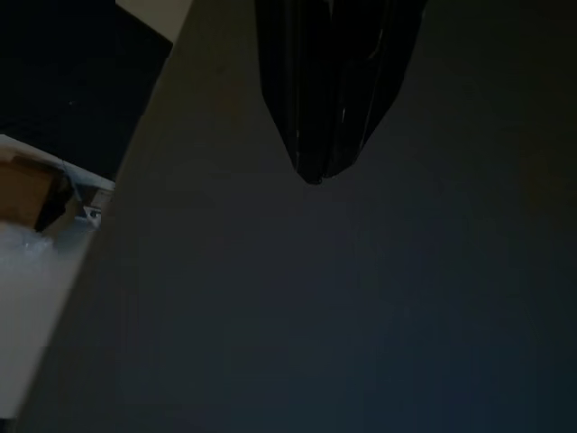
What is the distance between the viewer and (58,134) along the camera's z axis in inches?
34.35

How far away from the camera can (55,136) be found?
0.88 meters

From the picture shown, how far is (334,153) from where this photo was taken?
88mm

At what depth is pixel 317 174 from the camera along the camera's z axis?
0.285ft

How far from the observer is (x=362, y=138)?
8.3 centimetres
